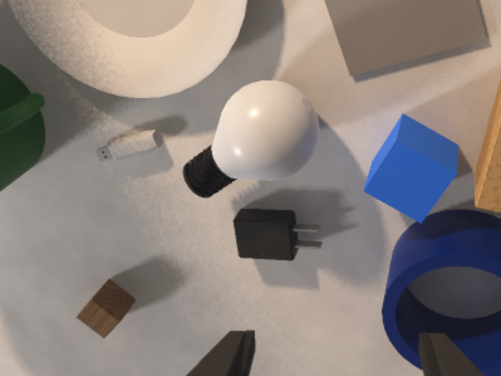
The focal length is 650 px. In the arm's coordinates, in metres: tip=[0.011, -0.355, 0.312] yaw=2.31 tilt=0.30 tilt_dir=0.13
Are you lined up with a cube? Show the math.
Cube: at (412, 169)
Where the gripper would land: (407, 72)
Gap right in the image ≈ 0.008 m
Gap up in the image ≈ -0.041 m
Image right, in the arm's axes = (cos(yaw), sin(yaw)) = (cos(2.31), sin(2.31)) = (-0.674, 0.739)
Image up, in the arm's axes = (-sin(yaw), cos(yaw)) = (-0.739, -0.674)
Move = gap right × image right + gap up × image up = 0.008 × (-0.674, 0.739) + (-0.041) × (-0.739, -0.674) = (0.025, 0.034) m
New position = tip + move = (0.011, -0.355) + (0.025, 0.034) = (0.036, -0.321) m
Length of the move = √(0.025² + 0.034²) = 0.042 m
Lined up (within 0.02 m)? 0.042 ≥ 0.02, so no
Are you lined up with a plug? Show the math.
Plug: at (131, 146)
Where the gripper would land: (407, 72)
Gap right in the image ≈ -0.172 m
Gap up in the image ≈ -0.056 m
Image right, in the arm's axes = (cos(yaw), sin(yaw)) = (cos(2.31), sin(2.31)) = (-0.674, 0.739)
Image up, in the arm's axes = (-sin(yaw), cos(yaw)) = (-0.739, -0.674)
Move = gap right × image right + gap up × image up = -0.172 × (-0.674, 0.739) + (-0.056) × (-0.739, -0.674) = (0.157, -0.089) m
New position = tip + move = (0.011, -0.355) + (0.157, -0.089) = (0.168, -0.444) m
Length of the move = √(0.157² + (-0.089)²) = 0.180 m
Lined up (within 0.02 m)? 0.180 ≥ 0.02, so no
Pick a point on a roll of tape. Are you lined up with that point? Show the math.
Roll of tape: at (472, 247)
Where the gripper would land: (407, 72)
Gap right in the image ≈ 0.044 m
Gap up in the image ≈ -0.086 m
Image right, in the arm's axes = (cos(yaw), sin(yaw)) = (cos(2.31), sin(2.31)) = (-0.674, 0.739)
Image up, in the arm's axes = (-sin(yaw), cos(yaw)) = (-0.739, -0.674)
Move = gap right × image right + gap up × image up = 0.044 × (-0.674, 0.739) + (-0.086) × (-0.739, -0.674) = (0.034, 0.090) m
New position = tip + move = (0.011, -0.355) + (0.034, 0.090) = (0.045, -0.265) m
Length of the move = √(0.034² + 0.090²) = 0.096 m
Lined up (within 0.02 m)? 0.096 ≥ 0.02, so no
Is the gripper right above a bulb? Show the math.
Bulb: at (256, 138)
Where the gripper would land: (407, 72)
Gap right in the image ≈ -0.073 m
Gap up in the image ≈ -0.023 m
Image right, in the arm's axes = (cos(yaw), sin(yaw)) = (cos(2.31), sin(2.31)) = (-0.674, 0.739)
Image up, in the arm's axes = (-sin(yaw), cos(yaw)) = (-0.739, -0.674)
Move = gap right × image right + gap up × image up = -0.073 × (-0.674, 0.739) + (-0.023) × (-0.739, -0.674) = (0.066, -0.038) m
New position = tip + move = (0.011, -0.355) + (0.066, -0.038) = (0.077, -0.393) m
Length of the move = √(0.066² + (-0.038)²) = 0.076 m
Lined up (within 0.02 m)? 0.076 ≥ 0.02, so no
